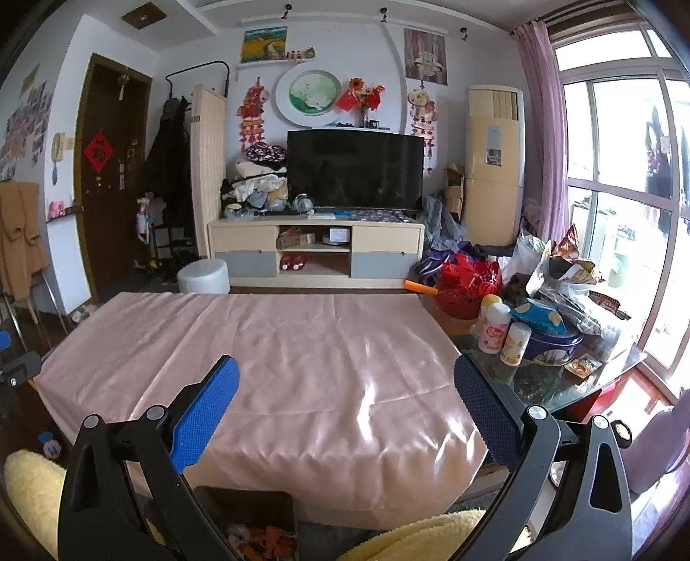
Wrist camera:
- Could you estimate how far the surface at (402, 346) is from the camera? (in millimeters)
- Its depth is about 532 millimeters.
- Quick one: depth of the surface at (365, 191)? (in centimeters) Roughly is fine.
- Roughly 197 centimeters from the viewpoint.
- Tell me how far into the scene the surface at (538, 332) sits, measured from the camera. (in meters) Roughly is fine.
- Maybe 0.43 meters.
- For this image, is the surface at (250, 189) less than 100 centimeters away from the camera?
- no
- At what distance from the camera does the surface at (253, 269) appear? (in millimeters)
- It's 1746 millimeters away.
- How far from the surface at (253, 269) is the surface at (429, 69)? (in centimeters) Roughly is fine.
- Around 225 centimeters.
